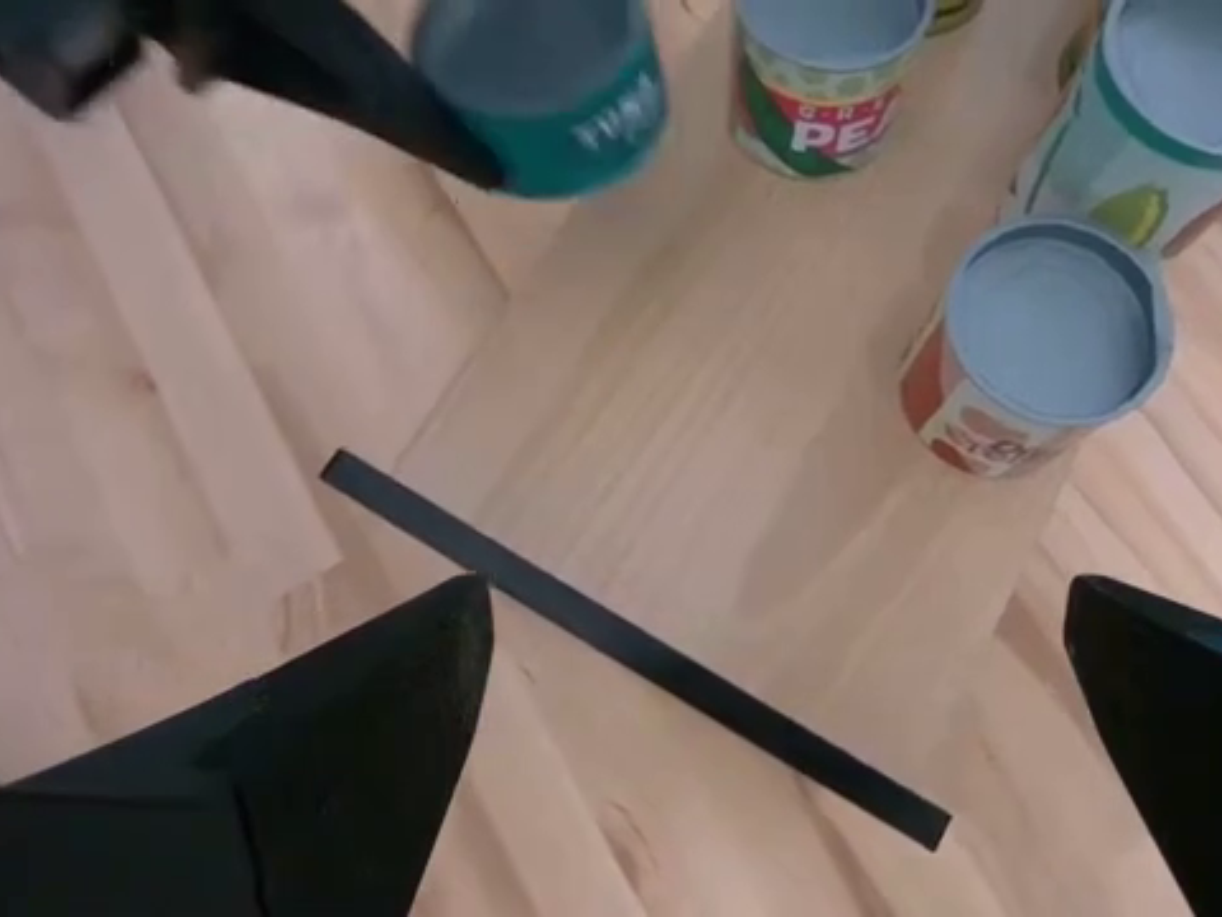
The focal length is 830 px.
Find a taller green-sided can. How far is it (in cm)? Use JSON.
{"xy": [1210, 80], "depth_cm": 22.6}
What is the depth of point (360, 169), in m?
0.471
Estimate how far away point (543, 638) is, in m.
0.404
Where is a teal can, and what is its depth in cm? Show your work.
Location: (543, 67)
Edge pixels: (444, 99), (665, 99)
Apparent size = 665 - 444 = 221 px
Physical size ≈ 5.8 cm
Distance from the camera = focal length · physical size / apparent size = 830 · 5.8 / 221 = 21.8 cm
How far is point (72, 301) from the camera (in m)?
0.446
